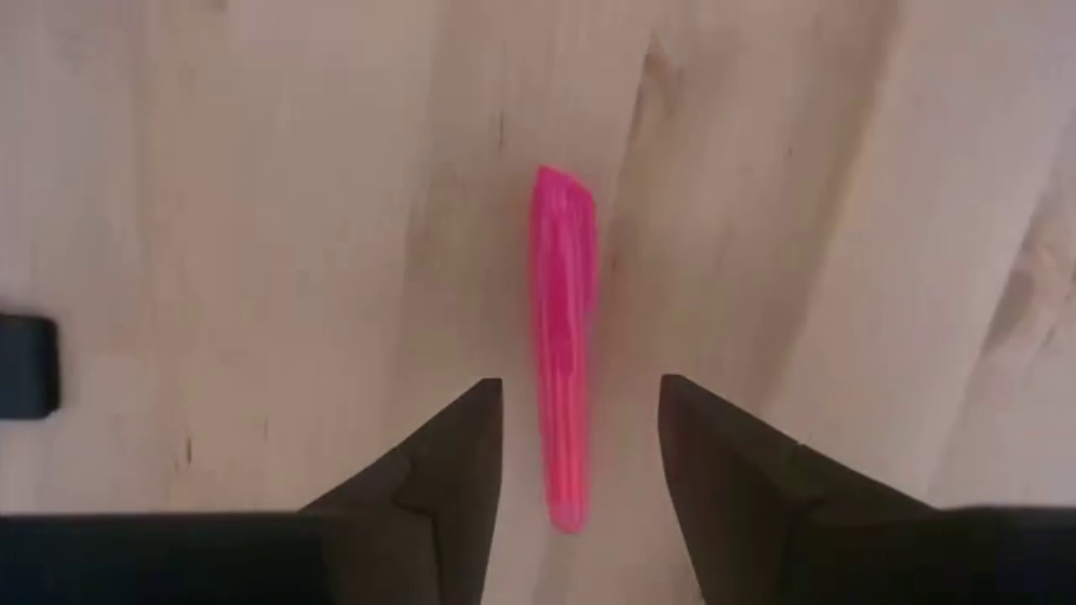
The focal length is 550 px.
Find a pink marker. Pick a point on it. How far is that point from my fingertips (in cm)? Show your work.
Where the fingertips would meet: at (585, 399), depth ≈ 10.9 cm
Pink marker: at (564, 336), depth ≈ 12.4 cm
Ahead = object depth − fingertip depth = 12.4 − 10.9 = 1.5 cm
Right of the fingertips ≈ -0.3 cm
Down from the fingertips ≈ -1.2 cm
Distance = √(ahead² + right² + down²) = √(1.5² + (-0.3)² + (-1.2)²) = 1.9 cm
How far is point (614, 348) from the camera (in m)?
0.13
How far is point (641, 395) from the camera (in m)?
0.14
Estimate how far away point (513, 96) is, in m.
0.12
